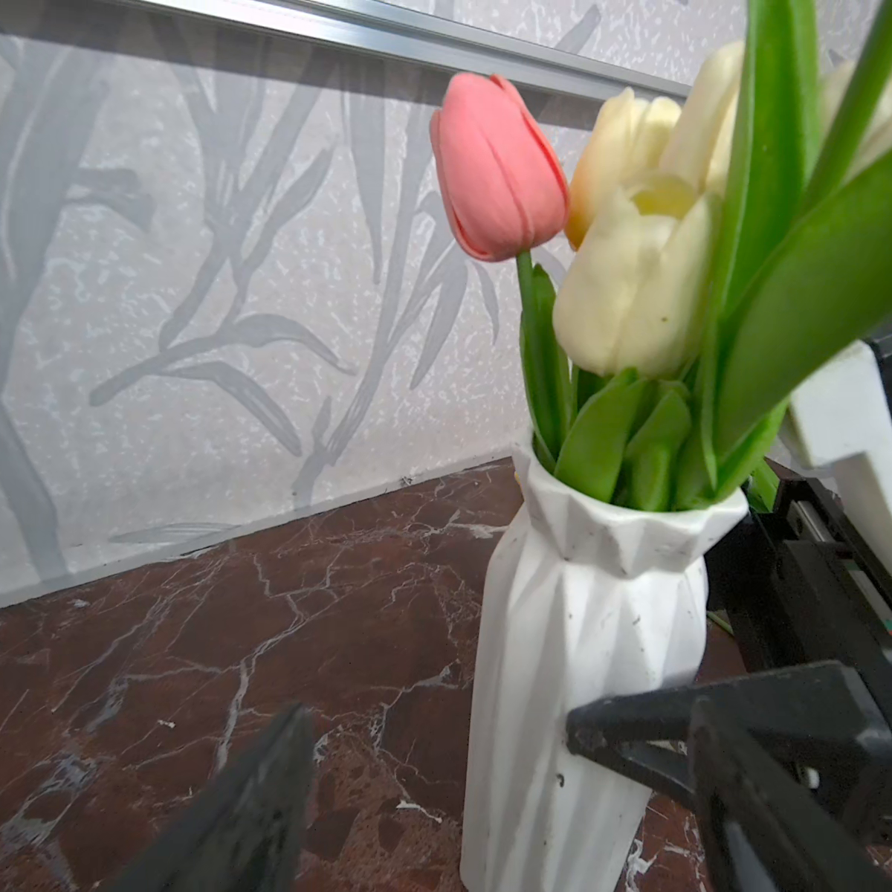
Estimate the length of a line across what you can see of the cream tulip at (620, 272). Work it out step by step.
Physical size ≈ 3.1 cm
Edges: (572, 264), (703, 286)
Apparent size = sqrt((703 - 572)^2 + (286 - 264)^2) = 133 px
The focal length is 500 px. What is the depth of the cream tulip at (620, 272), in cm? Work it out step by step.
Distance from the camera = focal length * physical size / apparent size = 500 * 3.1 / 133 = 11.7 cm
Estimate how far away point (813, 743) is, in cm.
12.4
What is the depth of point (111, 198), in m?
0.354
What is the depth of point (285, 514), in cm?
52.4
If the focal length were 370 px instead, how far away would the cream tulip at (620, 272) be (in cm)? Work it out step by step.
Distance from the camera = focal length * physical size / apparent size = 370 * 3.1 / 133 = 8.6 cm
